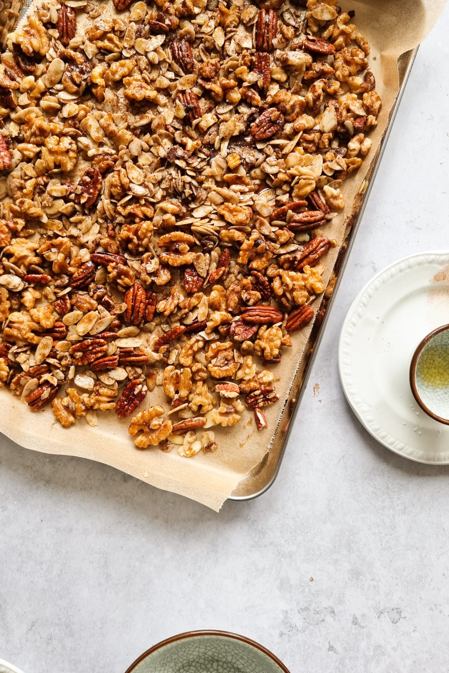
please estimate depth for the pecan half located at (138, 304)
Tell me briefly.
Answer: 449 mm or so.
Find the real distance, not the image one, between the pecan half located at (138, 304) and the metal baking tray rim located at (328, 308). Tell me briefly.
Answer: Close to 135 mm.
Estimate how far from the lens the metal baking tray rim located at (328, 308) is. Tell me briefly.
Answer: It's 448 mm away.
